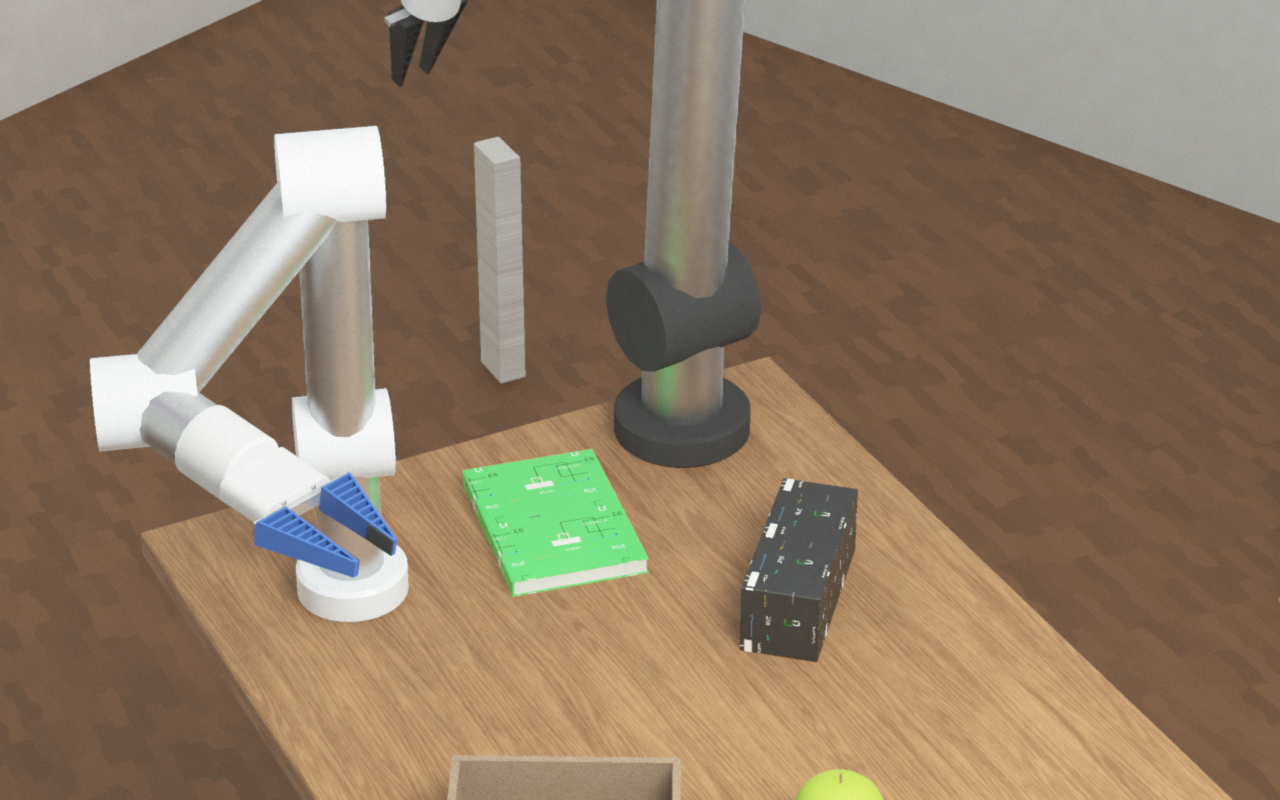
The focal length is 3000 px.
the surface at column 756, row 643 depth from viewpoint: 278 cm.
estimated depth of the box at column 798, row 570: 277 cm.
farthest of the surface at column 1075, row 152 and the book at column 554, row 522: The surface at column 1075, row 152.
